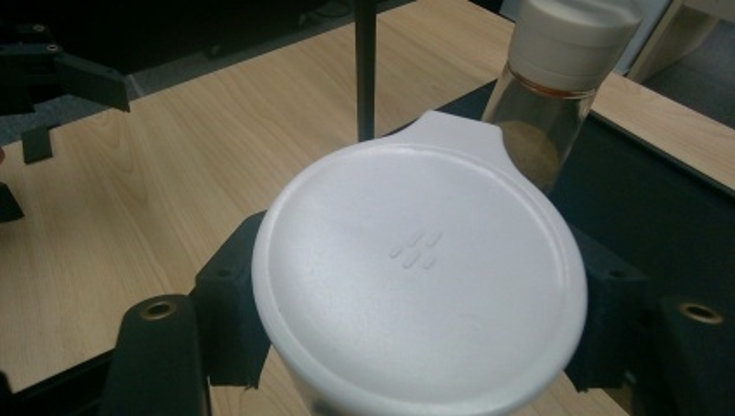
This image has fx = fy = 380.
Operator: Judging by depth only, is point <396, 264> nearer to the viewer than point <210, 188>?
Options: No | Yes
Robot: Yes
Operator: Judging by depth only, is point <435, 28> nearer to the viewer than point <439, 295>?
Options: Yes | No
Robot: No
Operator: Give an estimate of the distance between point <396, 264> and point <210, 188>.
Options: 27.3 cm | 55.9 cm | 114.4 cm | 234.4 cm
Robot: 27.3 cm
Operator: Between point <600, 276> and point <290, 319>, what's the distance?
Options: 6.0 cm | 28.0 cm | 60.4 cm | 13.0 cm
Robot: 6.0 cm
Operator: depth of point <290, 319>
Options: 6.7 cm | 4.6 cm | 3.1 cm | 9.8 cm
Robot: 6.7 cm
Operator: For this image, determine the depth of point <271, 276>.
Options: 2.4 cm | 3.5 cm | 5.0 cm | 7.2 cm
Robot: 7.2 cm
